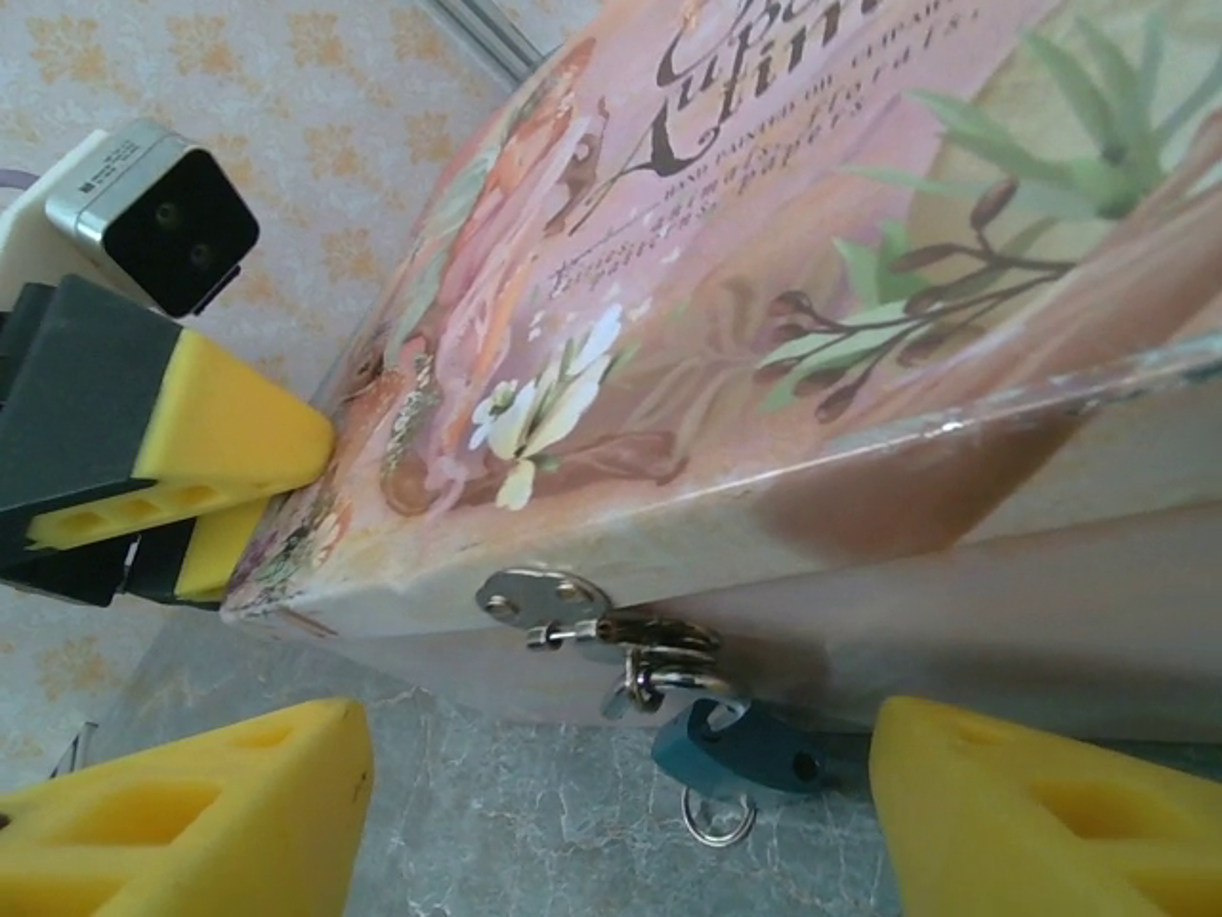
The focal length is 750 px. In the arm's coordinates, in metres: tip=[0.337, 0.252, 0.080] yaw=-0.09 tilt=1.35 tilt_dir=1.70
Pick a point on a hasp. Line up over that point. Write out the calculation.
Hasp: at (568, 608)
Going straight down, the gripper lands at: (879, 858)
Gap right in the image ~ 0.001 m
Gap up in the image ~ 0.012 m
Image right, in the arm's axes = (cos(yaw), sin(yaw)) = (cos(-0.09), sin(-0.09)) = (0.996, -0.090)
Image up, in the arm's axes = (-sin(yaw), cos(yaw)) = (0.090, 0.996)
Move = gap right * image right + gap up * image up = 0.001 * (0.996, -0.090) + 0.012 * (0.090, 0.996) = (0.002, 0.012) m
Target = tip + move = (0.337, 0.252) + (0.002, 0.012) = (0.339, 0.264) m
Length of the move = sqrt(0.002**2 + 0.012**2) = 0.012 m
Lined up to begin with (within 0.02 m)? 0.012 < 0.02, so yes
